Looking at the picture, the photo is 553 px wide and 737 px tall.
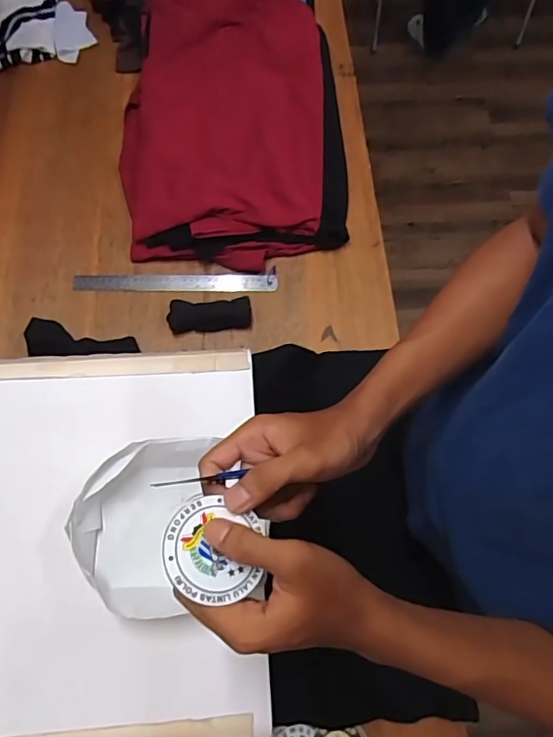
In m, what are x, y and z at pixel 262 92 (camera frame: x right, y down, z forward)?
(-0.025, -0.503, 0.922)

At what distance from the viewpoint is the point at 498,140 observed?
197.9cm

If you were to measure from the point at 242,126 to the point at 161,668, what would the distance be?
2.663 ft

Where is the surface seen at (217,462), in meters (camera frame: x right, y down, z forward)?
(-0.042, 0.067, 0.364)

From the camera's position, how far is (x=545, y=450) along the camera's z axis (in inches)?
13.64

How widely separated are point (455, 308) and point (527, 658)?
0.842 feet

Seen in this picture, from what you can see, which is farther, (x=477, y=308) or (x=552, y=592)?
(x=477, y=308)

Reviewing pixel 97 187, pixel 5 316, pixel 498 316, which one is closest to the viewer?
pixel 498 316

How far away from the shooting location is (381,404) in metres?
0.389

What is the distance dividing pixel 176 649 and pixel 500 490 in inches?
13.58

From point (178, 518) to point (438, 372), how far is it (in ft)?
0.765

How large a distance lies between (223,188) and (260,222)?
0.280 feet

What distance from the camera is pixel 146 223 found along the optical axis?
80.6 cm

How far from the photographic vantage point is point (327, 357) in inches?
29.89

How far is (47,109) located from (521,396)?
95.9 cm

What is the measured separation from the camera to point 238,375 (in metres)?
0.594

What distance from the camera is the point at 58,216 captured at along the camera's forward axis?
0.857 meters

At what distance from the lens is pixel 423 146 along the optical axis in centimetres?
195.4

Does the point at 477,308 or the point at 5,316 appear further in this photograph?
the point at 5,316

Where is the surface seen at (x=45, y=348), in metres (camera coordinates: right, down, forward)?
(-0.343, -0.030, 0.751)

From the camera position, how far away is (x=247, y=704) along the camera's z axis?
19.18 inches

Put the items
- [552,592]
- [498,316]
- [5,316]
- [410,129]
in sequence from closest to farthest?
[552,592], [498,316], [5,316], [410,129]

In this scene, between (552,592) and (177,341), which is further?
(177,341)
